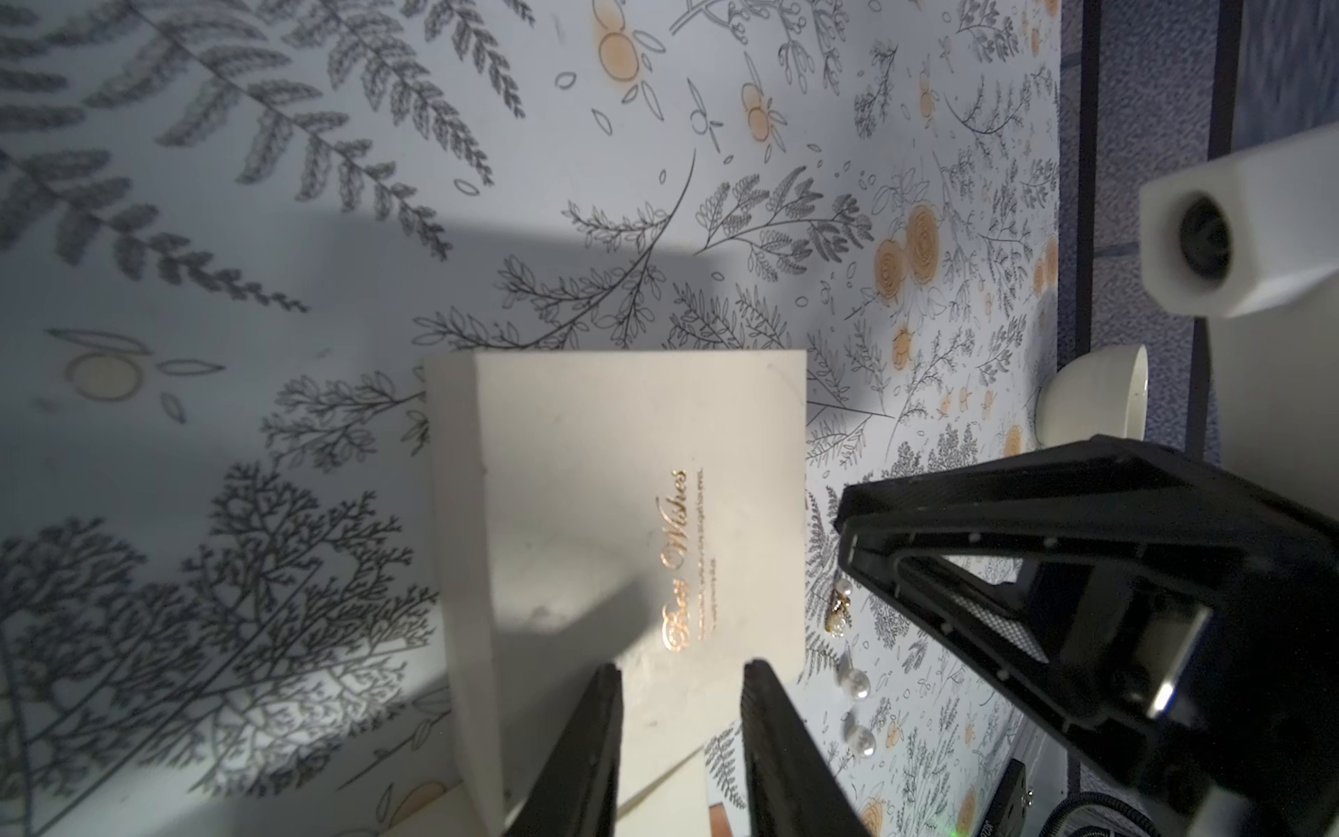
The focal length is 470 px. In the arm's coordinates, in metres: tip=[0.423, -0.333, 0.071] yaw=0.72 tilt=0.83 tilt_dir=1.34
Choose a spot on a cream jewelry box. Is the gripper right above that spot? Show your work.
Cream jewelry box: pixel (621, 466)
Spot straight below the gripper: (645, 663)
Gap right in the picture ≈ -0.008 m
Gap up in the picture ≈ 0.041 m
Picture right, in the arm's axes = (cos(yaw), sin(yaw)) = (cos(0.72), sin(0.72)) = (0.752, 0.659)
Picture up, in the arm's axes = (-sin(yaw), cos(yaw)) = (-0.659, 0.752)
Move = gap right · picture right + gap up · picture up = -0.008 · (0.752, 0.659) + 0.041 · (-0.659, 0.752) = (-0.033, 0.026) m
Goal = tip + move = (0.423, -0.333) + (-0.033, 0.026) = (0.390, -0.307) m
Distance to move = √((-0.033)² + 0.026²) = 0.042 m
Lined up (within 0.02 m)? 0.042 ≥ 0.02, so no
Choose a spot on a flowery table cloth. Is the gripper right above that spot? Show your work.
Flowery table cloth: pixel (309, 193)
Spot straight below the gripper: (645, 663)
Gap right in the picture ≈ -0.055 m
Gap up in the picture ≈ 0.091 m
Picture right, in the arm's axes = (cos(yaw), sin(yaw)) = (cos(0.72), sin(0.72)) = (0.752, 0.659)
Picture up, in the arm's axes = (-sin(yaw), cos(yaw)) = (-0.659, 0.752)
Move = gap right · picture right + gap up · picture up = -0.055 · (0.752, 0.659) + 0.091 · (-0.659, 0.752) = (-0.101, 0.032) m
Goal = tip + move = (0.423, -0.333) + (-0.101, 0.032) = (0.322, -0.301) m
Distance to move = √((-0.101)² + 0.032²) = 0.106 m
Lined up (within 0.02 m)? 0.106 ≥ 0.02, so no
